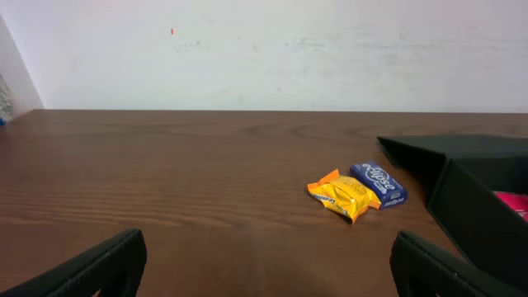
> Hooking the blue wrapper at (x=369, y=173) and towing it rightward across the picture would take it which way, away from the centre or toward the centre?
Away from the centre.
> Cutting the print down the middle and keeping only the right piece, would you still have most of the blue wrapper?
Yes.
